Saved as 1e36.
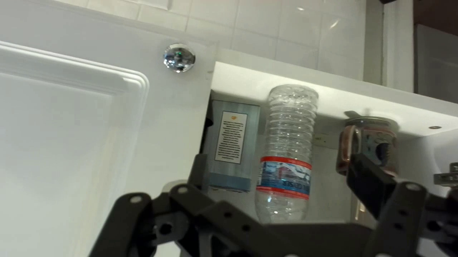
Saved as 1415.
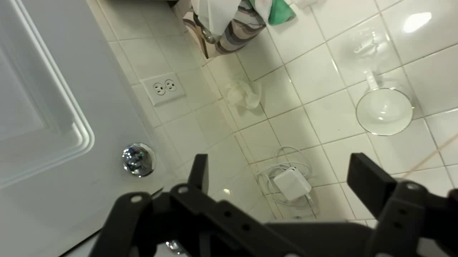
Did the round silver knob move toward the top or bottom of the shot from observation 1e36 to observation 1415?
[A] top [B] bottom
B
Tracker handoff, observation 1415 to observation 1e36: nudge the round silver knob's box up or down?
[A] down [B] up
B
